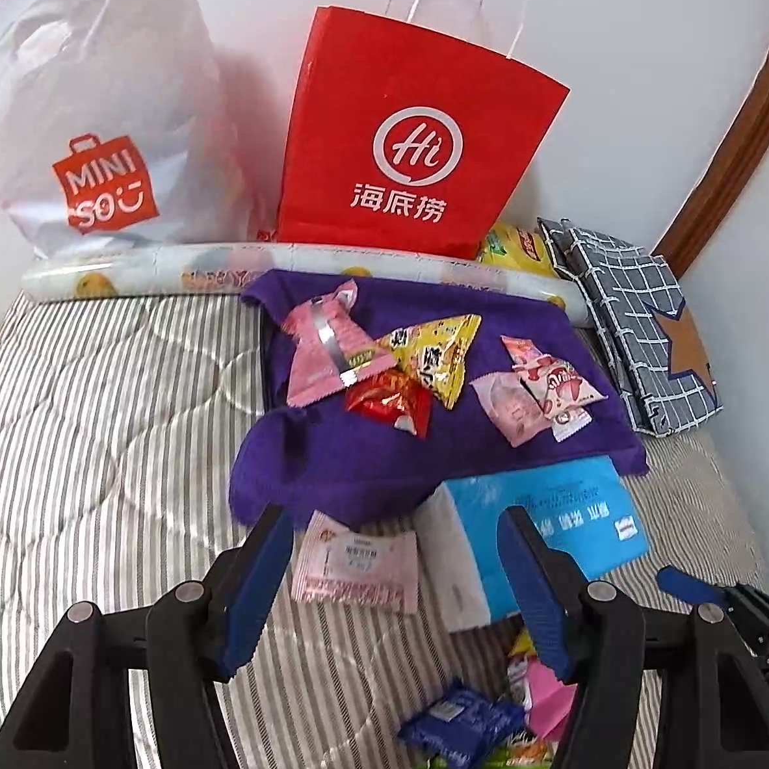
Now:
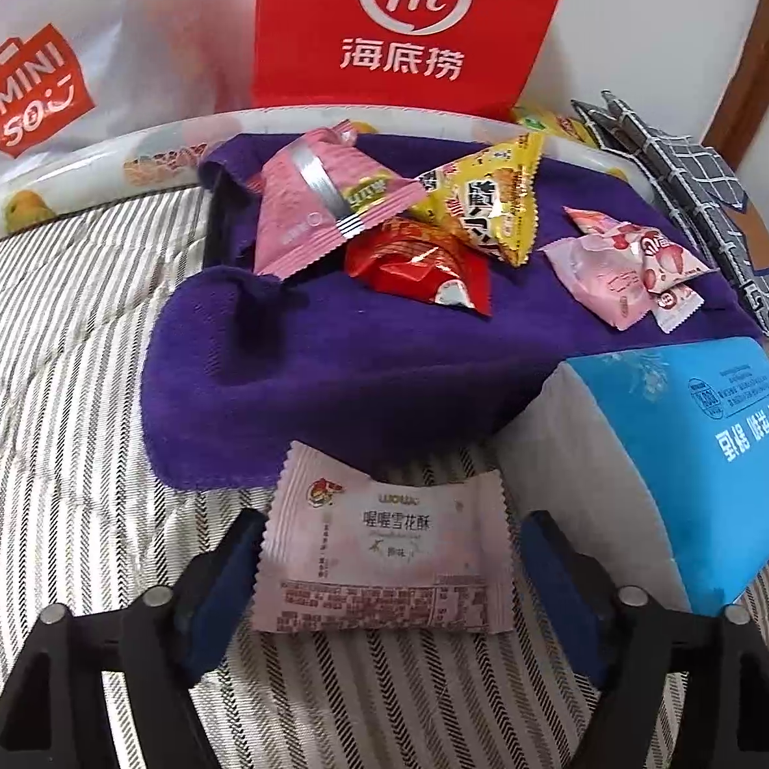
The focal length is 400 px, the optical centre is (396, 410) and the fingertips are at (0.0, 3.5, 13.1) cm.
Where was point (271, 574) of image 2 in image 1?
[302, 573]
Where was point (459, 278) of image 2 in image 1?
[409, 414]
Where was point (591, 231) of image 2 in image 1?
[517, 361]
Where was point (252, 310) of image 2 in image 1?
[292, 430]
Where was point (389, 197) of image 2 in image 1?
[373, 362]
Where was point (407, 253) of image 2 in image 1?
[380, 396]
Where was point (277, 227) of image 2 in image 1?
[304, 372]
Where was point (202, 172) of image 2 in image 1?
[244, 297]
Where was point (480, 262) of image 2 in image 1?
[426, 399]
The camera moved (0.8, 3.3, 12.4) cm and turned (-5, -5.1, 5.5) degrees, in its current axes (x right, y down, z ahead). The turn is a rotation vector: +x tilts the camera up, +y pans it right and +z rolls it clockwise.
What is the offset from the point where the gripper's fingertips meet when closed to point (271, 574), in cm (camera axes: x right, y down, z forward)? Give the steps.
Match in image 1: (302, 573)
Lens distortion: significant, but it mostly cancels in the depth
Corrected for the turn = (302, 573) rotated by (5, 5.1, -5.5) degrees = (355, 538)
Shift in x = 355 - 271 = 84 px
Pixels from centre = 355 - 396 = -41 px
Depth = (focal length * move right - pixels from centre * move ahead) / shift = (400 * 0.8 - (-41) * 12.4) / 84 = (320 - (-508.4)) / 84 = 828.4 / 84 = 9.9 cm
Right of the camera ≈ -3.4 cm
Down from the camera ≈ 4.5 cm
From the fingertips = (right, down, depth) - fingertips = (-3.4, 4.5, 9.9) - (0.0, 3.5, 13.1) = (-3.4, 1.0, -3.2) cm
Is that point where the fingertips would close? maybe
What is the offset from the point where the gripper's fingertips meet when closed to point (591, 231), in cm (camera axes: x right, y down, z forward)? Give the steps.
Match in image 1: (517, 361)
Lens distortion: too large to triangulate
Depth by eye ≈ 24.3 cm
Right of the camera ≈ 14.1 cm
Down from the camera ≈ -12.9 cm
From the fingertips = (right, down, depth) - fingertips = (14.1, -12.9, 24.3) - (0.0, 3.5, 13.1) = (14.1, -16.4, 11.2) cm
Is that point where the fingertips would close? no
